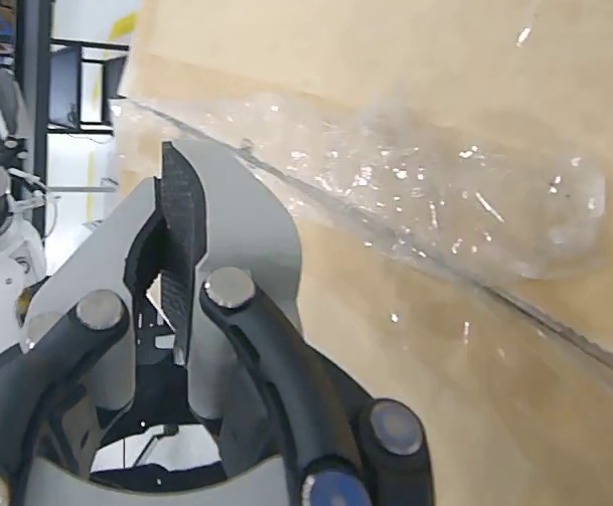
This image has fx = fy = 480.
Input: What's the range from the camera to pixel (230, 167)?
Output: 10.5 cm
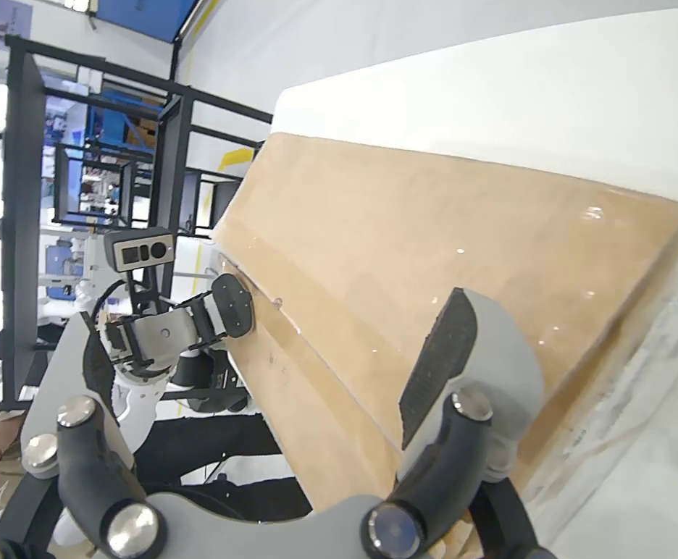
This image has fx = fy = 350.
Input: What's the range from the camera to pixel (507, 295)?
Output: 14.8 cm
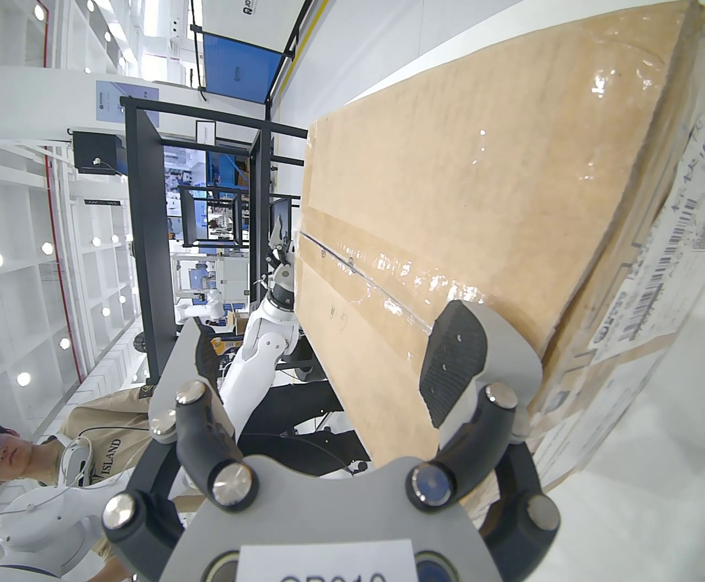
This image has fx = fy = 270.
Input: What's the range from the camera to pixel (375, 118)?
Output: 16.4 cm
